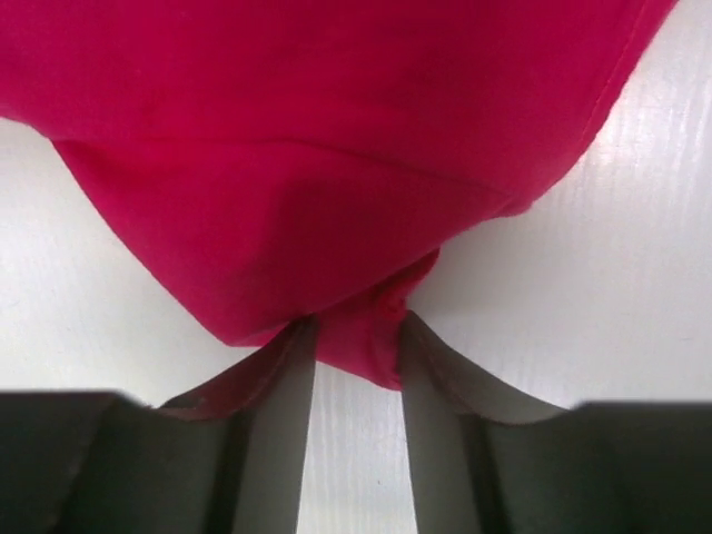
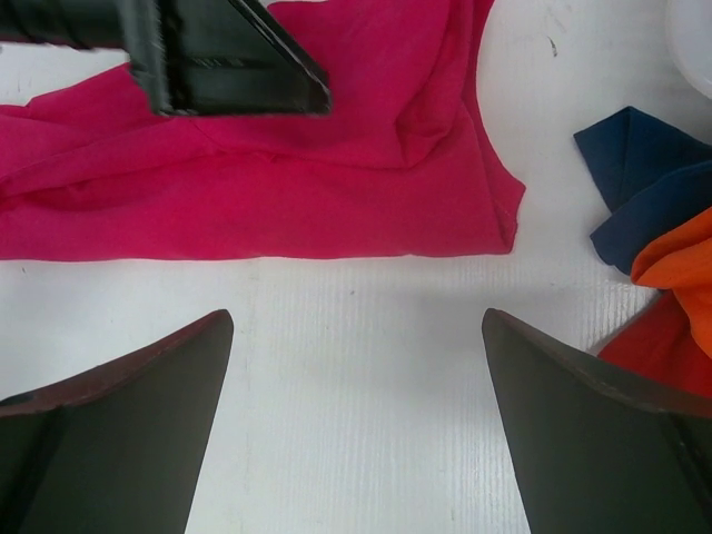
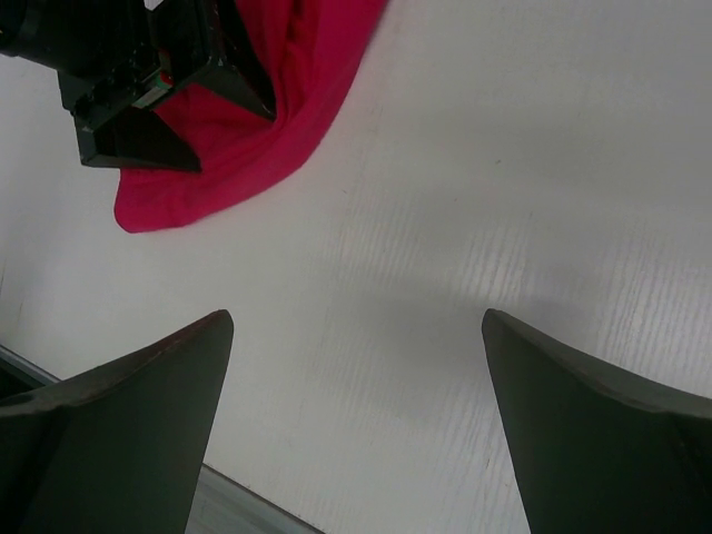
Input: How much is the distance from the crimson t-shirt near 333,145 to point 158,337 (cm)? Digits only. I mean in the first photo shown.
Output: 11
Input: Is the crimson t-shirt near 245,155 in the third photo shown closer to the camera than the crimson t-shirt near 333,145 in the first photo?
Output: no
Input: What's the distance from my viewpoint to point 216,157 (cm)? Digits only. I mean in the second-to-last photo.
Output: 35
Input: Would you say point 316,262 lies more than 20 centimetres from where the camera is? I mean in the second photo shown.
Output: yes
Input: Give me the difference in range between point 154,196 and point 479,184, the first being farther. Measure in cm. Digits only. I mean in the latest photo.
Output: 9
